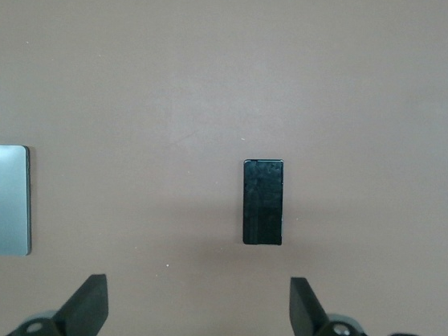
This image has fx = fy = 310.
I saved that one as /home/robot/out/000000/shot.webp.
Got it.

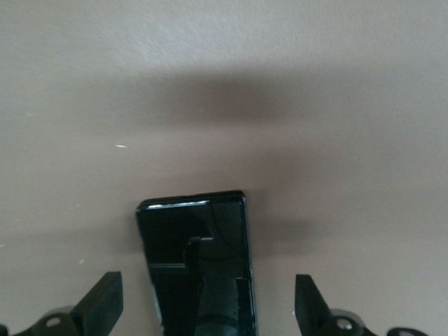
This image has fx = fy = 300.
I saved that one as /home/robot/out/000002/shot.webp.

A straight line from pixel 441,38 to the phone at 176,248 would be 0.202 m long.
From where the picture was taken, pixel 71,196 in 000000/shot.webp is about 0.588 m away.
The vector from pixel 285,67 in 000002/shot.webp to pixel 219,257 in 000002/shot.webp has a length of 0.128 m.
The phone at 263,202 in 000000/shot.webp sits 0.571 m from the camera.
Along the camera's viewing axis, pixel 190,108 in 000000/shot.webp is 0.572 m out.
